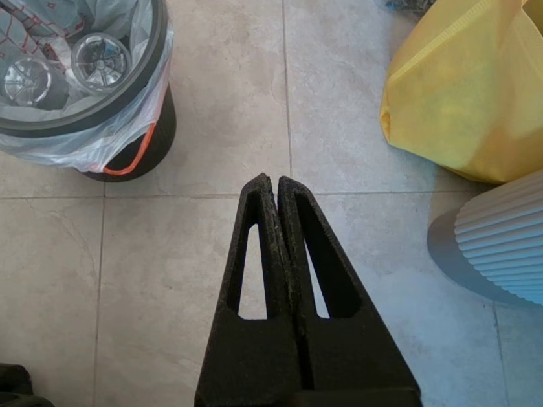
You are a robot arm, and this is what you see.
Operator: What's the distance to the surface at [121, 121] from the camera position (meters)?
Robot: 0.431 m
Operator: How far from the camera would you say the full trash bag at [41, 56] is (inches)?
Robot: 20.0 in
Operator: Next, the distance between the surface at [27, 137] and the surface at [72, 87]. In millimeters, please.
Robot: 118 mm
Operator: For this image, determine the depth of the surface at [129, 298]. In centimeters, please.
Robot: 62.2 cm
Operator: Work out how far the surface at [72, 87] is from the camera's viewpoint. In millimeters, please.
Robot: 489 mm
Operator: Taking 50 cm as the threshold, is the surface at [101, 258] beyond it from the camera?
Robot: Yes
